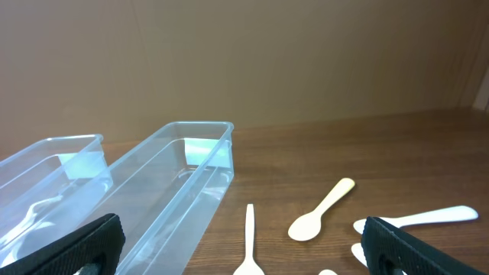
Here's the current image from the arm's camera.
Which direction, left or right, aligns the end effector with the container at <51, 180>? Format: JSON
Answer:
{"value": "left"}
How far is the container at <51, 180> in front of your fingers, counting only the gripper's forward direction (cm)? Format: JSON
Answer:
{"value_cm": 22.0}
